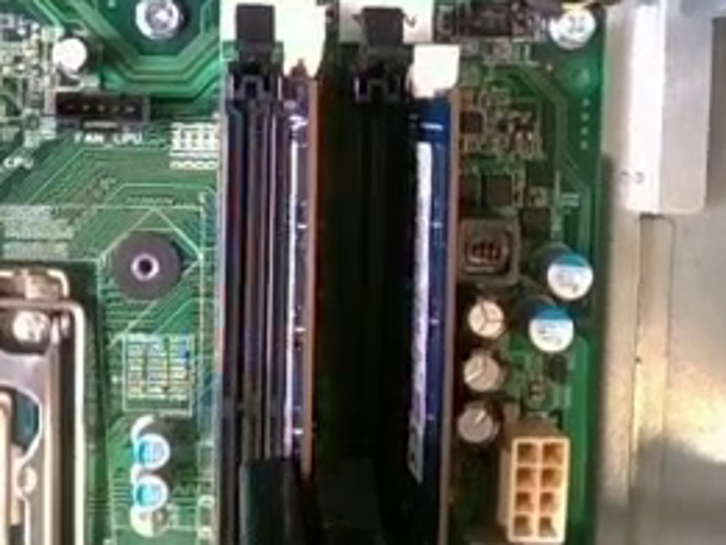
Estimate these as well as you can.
- the spot at (12, 43) to the spot at (329, 421) dist (cm): 8
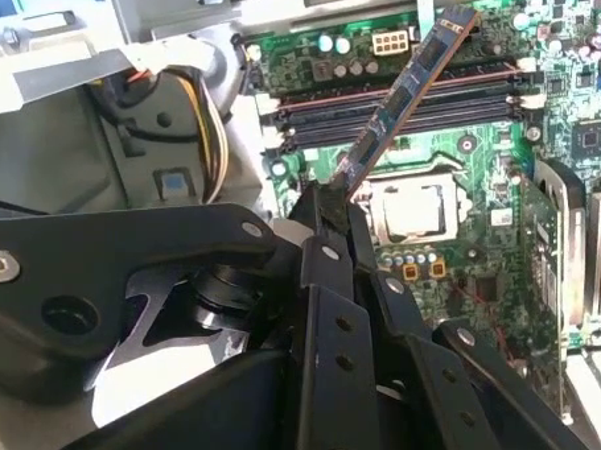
- the spot at (282, 285) to the green motherboard at pixel (580, 135) dist (cm): 27
